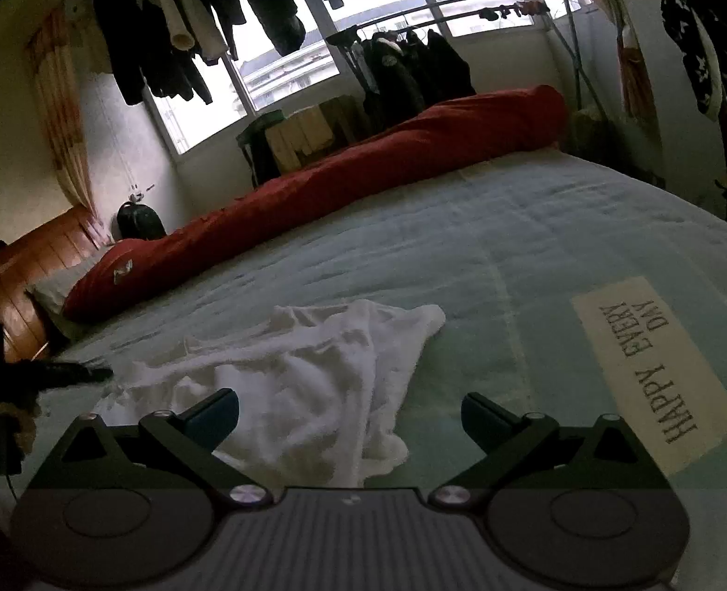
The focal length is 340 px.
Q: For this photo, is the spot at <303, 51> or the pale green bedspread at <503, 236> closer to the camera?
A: The pale green bedspread at <503, 236>.
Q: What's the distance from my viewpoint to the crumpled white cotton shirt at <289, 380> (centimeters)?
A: 24.9 cm.
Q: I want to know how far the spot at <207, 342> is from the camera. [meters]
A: 0.412 m.
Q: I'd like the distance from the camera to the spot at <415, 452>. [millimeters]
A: 180 mm.
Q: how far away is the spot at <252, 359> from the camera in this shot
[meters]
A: 0.295 m.
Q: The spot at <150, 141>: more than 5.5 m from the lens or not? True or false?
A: False.
